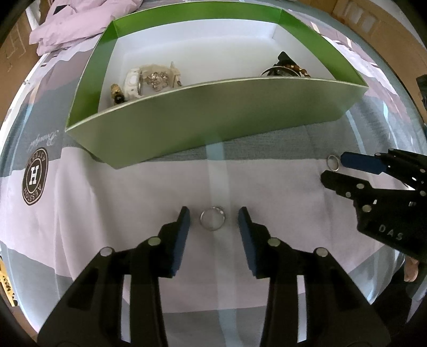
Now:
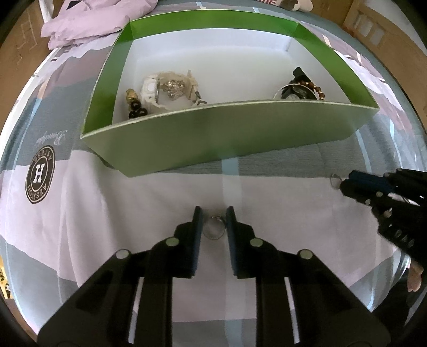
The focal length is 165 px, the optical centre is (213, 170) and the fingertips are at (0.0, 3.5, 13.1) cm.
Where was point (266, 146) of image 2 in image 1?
[249, 129]
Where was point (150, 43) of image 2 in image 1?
[135, 39]
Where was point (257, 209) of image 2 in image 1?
[245, 194]
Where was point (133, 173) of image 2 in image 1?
[120, 164]
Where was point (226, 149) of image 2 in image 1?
[211, 134]
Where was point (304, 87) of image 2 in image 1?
[289, 70]
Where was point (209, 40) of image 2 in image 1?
[194, 32]
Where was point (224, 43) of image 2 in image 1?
[209, 34]
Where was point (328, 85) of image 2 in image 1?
[314, 68]
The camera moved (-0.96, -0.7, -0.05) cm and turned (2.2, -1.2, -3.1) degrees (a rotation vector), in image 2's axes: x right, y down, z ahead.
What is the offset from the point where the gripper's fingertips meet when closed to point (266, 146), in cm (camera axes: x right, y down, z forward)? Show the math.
Same point in image 1: (249, 129)
Lens distortion: small
Corrected for the turn = (249, 129) rotated by (-2.2, 1.2, 3.1) degrees = (254, 138)
Parallax in x = 254 − 266 = -12 px
Pixels from centre = 254 − 213 = 41 px
Depth = (focal length × move right − pixels from centre × move ahead) / parallax = (165 × (-0.96) − 41 × (-0.05)) / (-12) = (-158.4 − (-2.05)) / (-12) = -156.35 / (-12) = 13.0 cm
Right of the camera ≈ 4.4 cm
Down from the camera ≈ -1.9 cm
Offset = (right, down, depth) − fingertips = (4.4, -1.9, 13.0) − (0.0, 3.5, 13.1) = (4.4, -5.4, -0.1) cm
Would closing now pinch that exact spot? no
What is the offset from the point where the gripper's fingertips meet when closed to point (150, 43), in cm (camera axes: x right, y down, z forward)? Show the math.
Same point in image 1: (135, 39)
Lens distortion: too large to triangulate
Estimated depth ≈ 17.5 cm
Right of the camera ≈ -9.3 cm
Down from the camera ≈ -18.5 cm
Offset = (right, down, depth) − fingertips = (-9.3, -18.5, 17.5) − (0.0, 3.5, 13.1) = (-9.3, -22.0, 4.4) cm
Would closing now pinch that exact spot? no
